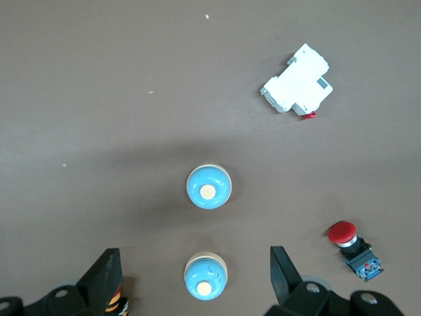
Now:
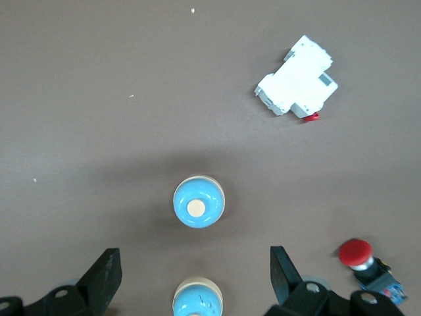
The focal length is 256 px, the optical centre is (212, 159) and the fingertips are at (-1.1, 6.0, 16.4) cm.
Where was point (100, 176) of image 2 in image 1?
[122, 163]
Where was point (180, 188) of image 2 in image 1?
[193, 175]
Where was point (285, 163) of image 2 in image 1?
[285, 155]
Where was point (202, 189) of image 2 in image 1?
[212, 176]
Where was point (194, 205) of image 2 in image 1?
[206, 189]
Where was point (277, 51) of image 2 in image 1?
[282, 55]
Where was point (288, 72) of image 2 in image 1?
[290, 75]
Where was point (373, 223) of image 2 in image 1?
[359, 208]
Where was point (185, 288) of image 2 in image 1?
[195, 260]
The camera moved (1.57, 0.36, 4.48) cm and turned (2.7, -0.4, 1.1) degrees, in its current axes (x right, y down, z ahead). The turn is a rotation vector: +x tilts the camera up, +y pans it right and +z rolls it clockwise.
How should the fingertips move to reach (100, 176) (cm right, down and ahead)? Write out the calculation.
Match in image 1: (122, 163)
Lens distortion: small
Corrected for the turn = (122, 163) rotated by (-2.7, 0.4, -1.1) degrees = (124, 177)
Shift in x = 124 - 100 = 24 px
Pixels from centre = 124 - 212 = -88 px
Depth = (focal length × move right - pixels from centre × move ahead) / shift = (256 × 1.57 - (-88) × 4.48) / 24 = (401.92 - (-394.24)) / 24 = 796.16 / 24 = 33.2 cm
Right of the camera = (x - centre x) × depth / focal length = (100 - 212) × 33.2 / 256 = -14.5 cm
Down from the camera = (y - centre y) × depth / focal length = (176 - 159) × 33.2 / 256 = 2.2 cm
Offset = (right, down, depth) - fingertips = (-14.5, 2.2, 33.2) - (-1.1, 6.0, 16.4) = (-13.4, -3.8, 16.8) cm
Would the fingertips close on that exact spot? no
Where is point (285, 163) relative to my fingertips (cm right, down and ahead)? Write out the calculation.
Match in image 1: (285, 155)
Lens distortion: small
Corrected for the turn = (285, 155) rotated by (-2.7, 0.4, -1.1) degrees = (287, 166)
Shift in y = 166 - 163 = 3 px, too small to triangulate
Depth ≈ 31.5 cm
Right of the camera ≈ 9.1 cm
Down from the camera ≈ 0.6 cm
Offset = (right, down, depth) - fingertips = (9.1, 0.6, 31.5) - (-1.1, 6.0, 16.4) = (10.2, -5.4, 15.1) cm
Would the fingertips close on that exact spot? no
